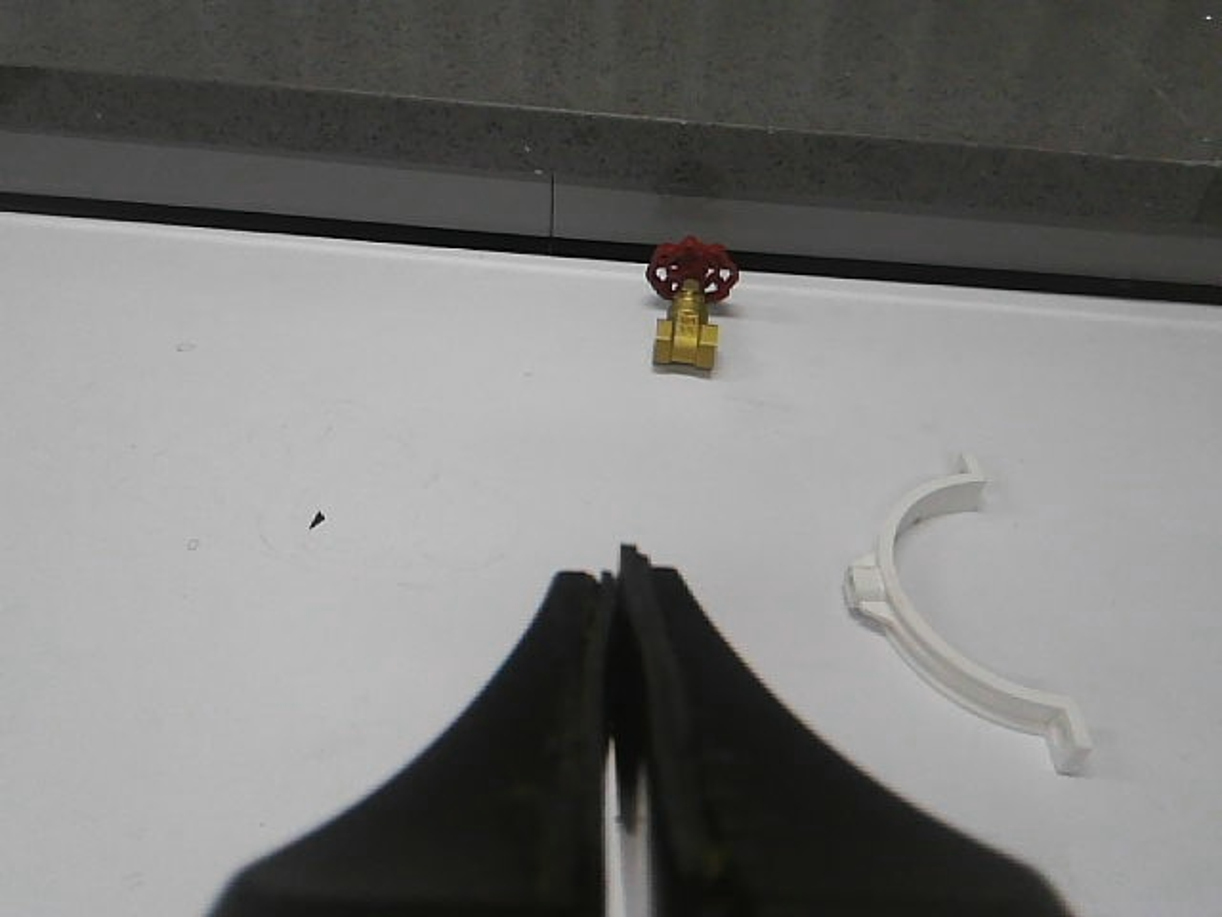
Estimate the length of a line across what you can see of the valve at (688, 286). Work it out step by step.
Real size ≈ 7.1 cm
Opposite edges: (667, 363), (701, 243)
Size in pixels = sqrt((701 - 667)^2 + (363 - 243)^2) = 125 px
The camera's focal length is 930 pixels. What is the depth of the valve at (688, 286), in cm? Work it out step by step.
Depth = focal length * real size / size in pixels = 930 * 7.1 / 125 = 52.8 cm
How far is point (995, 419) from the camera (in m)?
0.50
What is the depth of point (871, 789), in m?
0.07
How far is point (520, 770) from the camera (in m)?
0.07
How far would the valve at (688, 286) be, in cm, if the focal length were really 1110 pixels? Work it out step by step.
Depth = focal length * real size / size in pixels = 1110 * 7.1 / 125 = 63.0 cm
